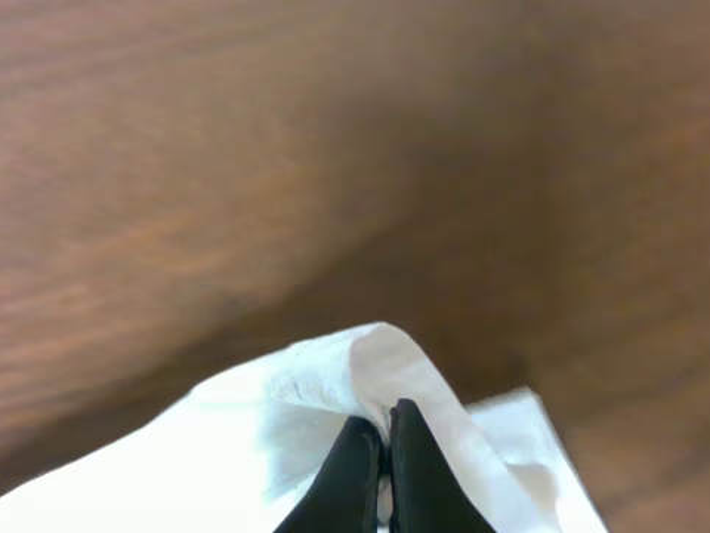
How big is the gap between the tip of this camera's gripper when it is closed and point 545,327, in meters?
0.069

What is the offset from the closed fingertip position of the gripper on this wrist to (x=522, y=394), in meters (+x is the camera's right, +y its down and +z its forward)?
(0.043, 0.003, 0.043)

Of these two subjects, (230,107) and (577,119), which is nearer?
(577,119)

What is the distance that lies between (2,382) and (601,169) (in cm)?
20.6

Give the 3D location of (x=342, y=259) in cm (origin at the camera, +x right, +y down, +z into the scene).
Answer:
(-0.4, -0.2, 15.2)

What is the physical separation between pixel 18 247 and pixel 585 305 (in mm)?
188

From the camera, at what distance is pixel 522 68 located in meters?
0.148

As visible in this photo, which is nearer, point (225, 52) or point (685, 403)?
point (685, 403)

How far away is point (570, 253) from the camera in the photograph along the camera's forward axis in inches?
5.50

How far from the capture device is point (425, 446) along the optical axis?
7.3cm

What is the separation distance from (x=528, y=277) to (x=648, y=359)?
1.61 inches

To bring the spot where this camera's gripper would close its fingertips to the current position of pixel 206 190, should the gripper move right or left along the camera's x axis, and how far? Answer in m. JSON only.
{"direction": "left", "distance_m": 0.055}

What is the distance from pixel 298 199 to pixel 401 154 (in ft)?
0.119

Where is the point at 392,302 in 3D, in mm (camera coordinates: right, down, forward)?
(12, 11, 148)

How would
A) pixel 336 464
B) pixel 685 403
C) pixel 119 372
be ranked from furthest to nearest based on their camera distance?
1. pixel 119 372
2. pixel 685 403
3. pixel 336 464

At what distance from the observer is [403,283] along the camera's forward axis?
147 millimetres

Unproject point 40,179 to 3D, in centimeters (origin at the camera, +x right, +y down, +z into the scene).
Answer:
(-10.9, -3.0, 17.3)

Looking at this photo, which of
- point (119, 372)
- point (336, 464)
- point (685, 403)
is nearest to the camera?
point (336, 464)

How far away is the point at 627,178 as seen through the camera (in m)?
0.139

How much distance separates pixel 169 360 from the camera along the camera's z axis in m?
0.158

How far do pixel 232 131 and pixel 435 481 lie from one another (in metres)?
0.134

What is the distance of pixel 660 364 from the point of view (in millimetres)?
132

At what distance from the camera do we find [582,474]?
0.434ft

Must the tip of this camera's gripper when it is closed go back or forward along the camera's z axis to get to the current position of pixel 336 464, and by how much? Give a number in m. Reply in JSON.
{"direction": "back", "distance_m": 0.026}

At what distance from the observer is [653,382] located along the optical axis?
13.2 cm

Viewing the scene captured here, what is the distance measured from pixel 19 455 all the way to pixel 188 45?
148mm

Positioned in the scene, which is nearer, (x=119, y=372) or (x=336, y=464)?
(x=336, y=464)
